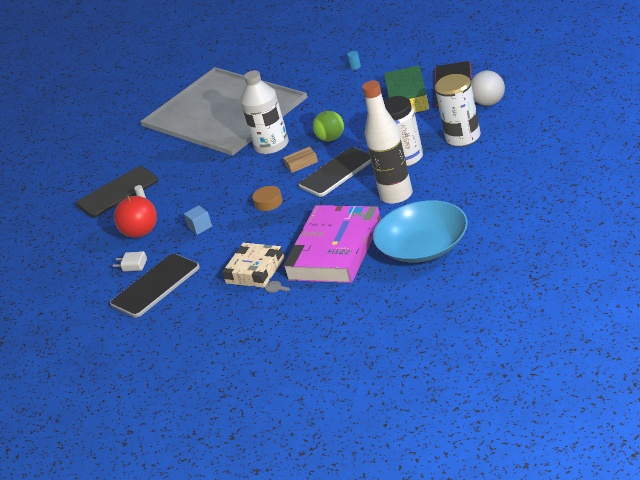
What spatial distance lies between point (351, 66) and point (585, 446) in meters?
1.23

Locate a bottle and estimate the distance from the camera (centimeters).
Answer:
(263,115), 300.5 centimeters

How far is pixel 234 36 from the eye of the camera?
347.5cm

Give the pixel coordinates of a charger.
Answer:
(132, 261)

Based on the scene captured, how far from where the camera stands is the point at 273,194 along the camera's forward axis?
2.90 m

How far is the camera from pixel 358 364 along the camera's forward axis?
8.183 feet

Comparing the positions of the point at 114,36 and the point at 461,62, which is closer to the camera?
the point at 461,62

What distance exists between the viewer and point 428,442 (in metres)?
2.32

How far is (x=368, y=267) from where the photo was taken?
2692 mm

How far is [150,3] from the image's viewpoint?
370.0 cm

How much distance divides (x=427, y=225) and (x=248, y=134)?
1.761ft

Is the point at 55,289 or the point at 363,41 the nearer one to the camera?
the point at 55,289

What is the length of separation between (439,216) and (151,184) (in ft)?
2.04

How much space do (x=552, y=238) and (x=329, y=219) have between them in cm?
39.6

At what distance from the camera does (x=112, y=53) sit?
11.608ft

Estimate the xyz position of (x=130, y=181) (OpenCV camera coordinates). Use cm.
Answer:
(-36.8, -11.4, 306.9)

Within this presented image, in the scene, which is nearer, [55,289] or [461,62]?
[55,289]

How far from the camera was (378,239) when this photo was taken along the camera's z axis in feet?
8.86

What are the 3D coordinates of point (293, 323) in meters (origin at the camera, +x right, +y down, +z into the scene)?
(-0.044, 0.138, 2.614)
